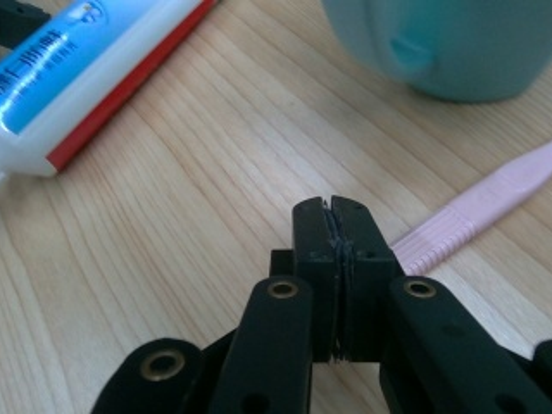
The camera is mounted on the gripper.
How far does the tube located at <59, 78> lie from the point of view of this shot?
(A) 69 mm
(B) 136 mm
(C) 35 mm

B

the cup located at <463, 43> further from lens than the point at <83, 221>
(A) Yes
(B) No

B

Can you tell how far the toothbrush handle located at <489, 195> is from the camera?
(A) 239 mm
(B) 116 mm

B

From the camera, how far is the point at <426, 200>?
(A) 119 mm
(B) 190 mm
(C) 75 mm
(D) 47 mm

A

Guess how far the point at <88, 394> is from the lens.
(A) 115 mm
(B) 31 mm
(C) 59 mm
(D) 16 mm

A

